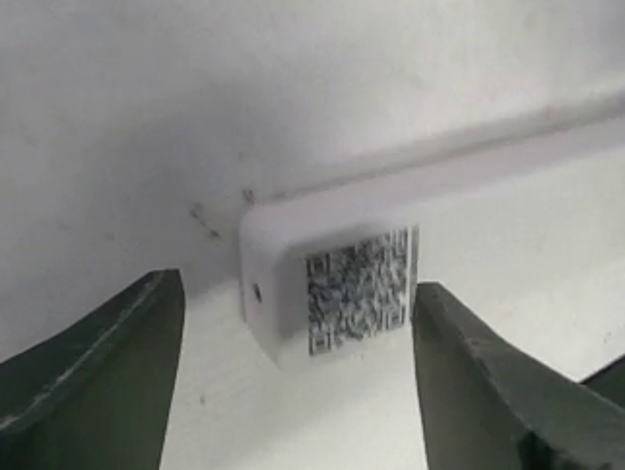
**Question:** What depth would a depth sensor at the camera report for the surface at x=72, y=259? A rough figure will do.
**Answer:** 16 cm

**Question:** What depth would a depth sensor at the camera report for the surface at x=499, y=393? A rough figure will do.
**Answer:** 9 cm

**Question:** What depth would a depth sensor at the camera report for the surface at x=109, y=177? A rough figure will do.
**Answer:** 15 cm

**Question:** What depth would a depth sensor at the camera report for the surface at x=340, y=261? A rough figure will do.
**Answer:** 16 cm

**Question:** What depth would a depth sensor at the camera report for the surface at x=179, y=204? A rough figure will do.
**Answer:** 16 cm

